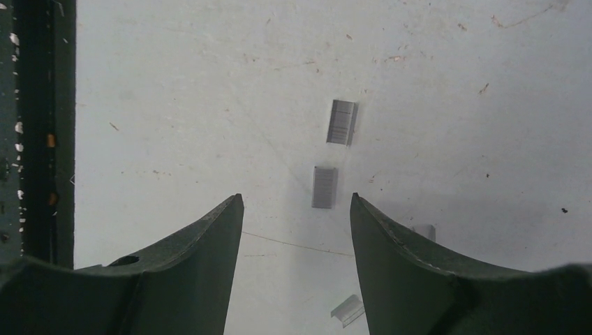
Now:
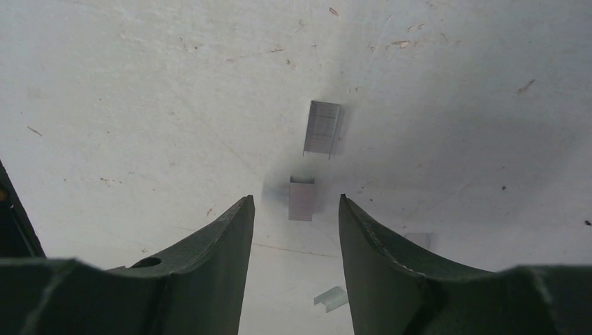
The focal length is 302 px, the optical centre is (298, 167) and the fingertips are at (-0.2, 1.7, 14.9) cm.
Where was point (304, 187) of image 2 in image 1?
[325, 176]
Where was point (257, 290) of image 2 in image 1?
[274, 302]
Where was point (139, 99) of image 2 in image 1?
[204, 99]
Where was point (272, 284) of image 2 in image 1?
[290, 293]
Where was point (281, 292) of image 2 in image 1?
[298, 304]
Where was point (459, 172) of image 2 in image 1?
[449, 160]
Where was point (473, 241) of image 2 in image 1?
[472, 232]
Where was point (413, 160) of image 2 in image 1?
[412, 150]
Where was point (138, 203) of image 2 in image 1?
[179, 196]
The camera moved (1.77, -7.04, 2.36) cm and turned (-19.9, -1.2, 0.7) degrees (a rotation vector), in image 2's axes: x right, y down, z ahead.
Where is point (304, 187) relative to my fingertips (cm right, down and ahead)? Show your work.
In image 1: (325, 176)
Lens distortion: small
With the camera's turn undone = (325, 176) rotated by (19.9, 1.2, -0.7) degrees = (332, 67)
Shift in y = 67 - 187 = -120 px
Pixels from centre = 67 - 167 = -100 px
Depth = (focal length * move down - pixels from centre * move ahead) / shift = (302 * (-7.04) - (-100) * 2.36) / (-120) = (-2126.08 - (-236)) / (-120) = -1890.08 / (-120) = 15.8 cm
Right of the camera = (x - centre x) * depth / focal length = (304 - 298) * 15.8 / 302 = 0.3 cm
Down from the camera = (y - centre y) * depth / focal length = (187 - 167) * 15.8 / 302 = 1.0 cm
Offset = (right, down, depth) - fingertips = (0.3, 1.0, 15.8) - (-0.2, 1.7, 14.9) = (0.5, -0.7, 0.9) cm
Between the fingers? maybe
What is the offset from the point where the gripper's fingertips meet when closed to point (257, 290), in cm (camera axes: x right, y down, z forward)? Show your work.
In image 1: (274, 302)
Lens distortion: small
With the camera's turn undone = (274, 302) rotated by (19.9, 1.2, -0.7) degrees = (283, 189)
Shift in y = 189 - 290 = -101 px
Pixels from centre = 189 - 167 = 22 px
Depth = (focal length * move down - pixels from centre * move ahead) / shift = (302 * (-7.04) - 22 * 2.36) / (-101) = (-2126.08 - 51.92) / (-101) = -2178 / (-101) = 21.6 cm
Right of the camera = (x - centre x) * depth / focal length = (257 - 298) * 21.6 / 302 = -2.9 cm
Down from the camera = (y - centre y) * depth / focal length = (290 - 167) * 21.6 / 302 = 8.8 cm
Offset = (right, down, depth) - fingertips = (-2.9, 8.8, 21.6) - (-0.2, 1.7, 14.9) = (-2.7, 7.1, 6.7) cm
Between the fingers? no
